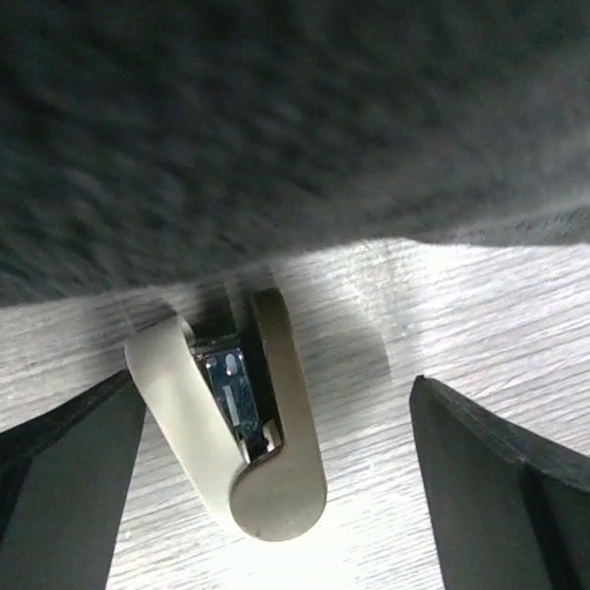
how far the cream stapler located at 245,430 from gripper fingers Close to 1.6 centimeters.
